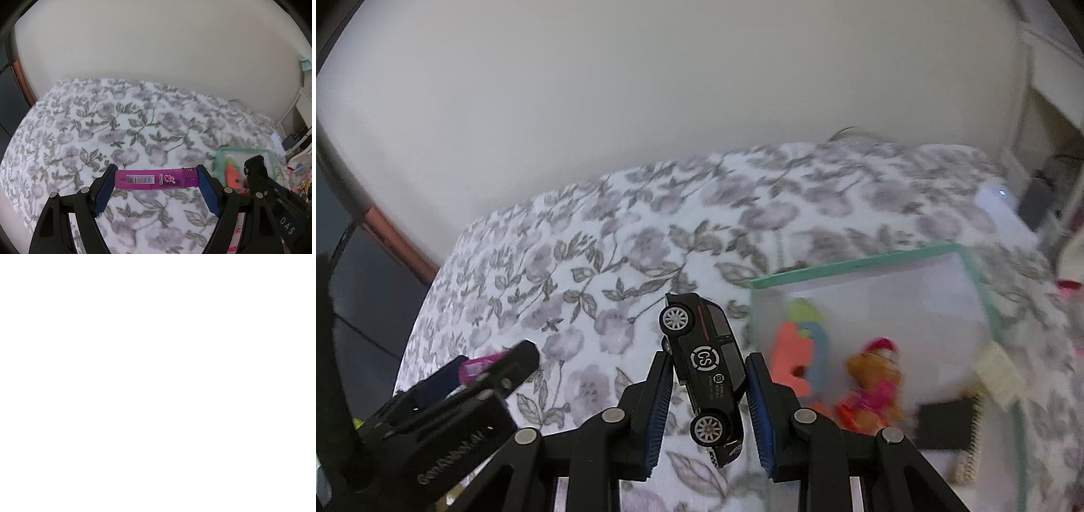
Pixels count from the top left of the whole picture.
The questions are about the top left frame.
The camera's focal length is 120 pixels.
The distance from the camera to the purple lighter at (156, 179) is 10 cm.
The Euclidean distance from the floral blanket at (121, 125) to the surface at (89, 56) measures 43 cm.
The floral blanket at (121, 125) sits 33 cm from the camera.
The camera's distance to the surface at (171, 154) comes out to 28 cm.
The depth of the surface at (104, 78) is 48 cm.
From the viewpoint of this photo, the surface at (89, 56) is 43 cm away.
From the camera's viewpoint, the closer of the surface at (172, 180) and the surface at (108, 114) is the surface at (172, 180).
